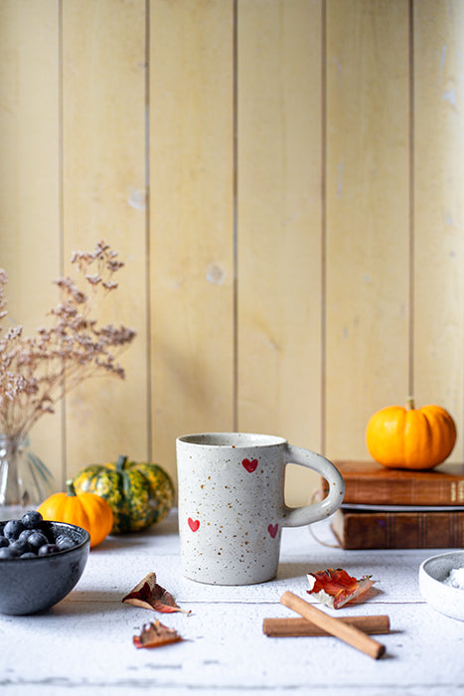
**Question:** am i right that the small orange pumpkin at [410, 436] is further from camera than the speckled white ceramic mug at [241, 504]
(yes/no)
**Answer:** yes

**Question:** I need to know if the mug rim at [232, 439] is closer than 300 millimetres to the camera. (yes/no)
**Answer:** no

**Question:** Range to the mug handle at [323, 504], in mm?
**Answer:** Depth: 734 millimetres.

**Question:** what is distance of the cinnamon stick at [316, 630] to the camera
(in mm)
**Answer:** Estimated at 639 millimetres.

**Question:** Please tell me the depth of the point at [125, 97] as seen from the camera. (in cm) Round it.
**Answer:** 95 centimetres from the camera.

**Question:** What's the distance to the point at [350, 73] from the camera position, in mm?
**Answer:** Maybe 950 millimetres.

